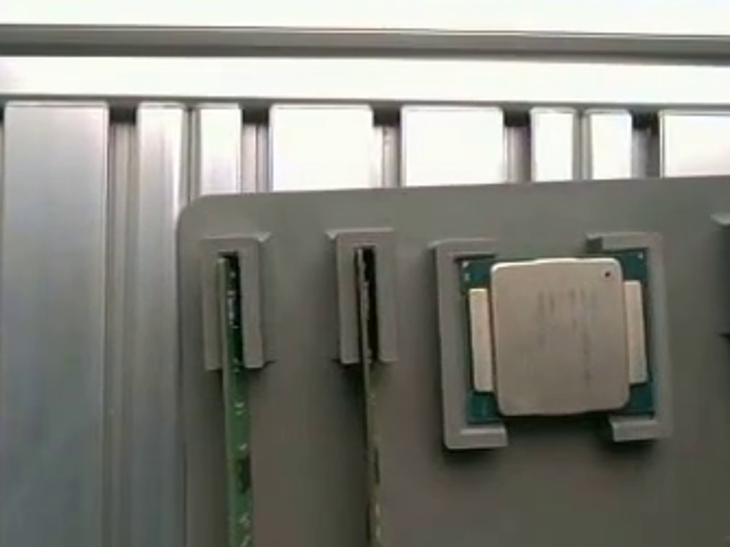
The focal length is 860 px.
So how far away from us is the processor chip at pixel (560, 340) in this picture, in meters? 0.240m, roughly.
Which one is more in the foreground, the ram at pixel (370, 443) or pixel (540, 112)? Pretty sure it's the ram at pixel (370, 443).
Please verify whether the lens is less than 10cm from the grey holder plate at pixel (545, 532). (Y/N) N
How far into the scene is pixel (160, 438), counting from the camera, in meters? Close to 0.250m.
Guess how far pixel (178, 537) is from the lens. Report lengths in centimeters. About 24.8cm from the camera.
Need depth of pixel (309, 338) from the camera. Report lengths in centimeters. 24.8cm from the camera.
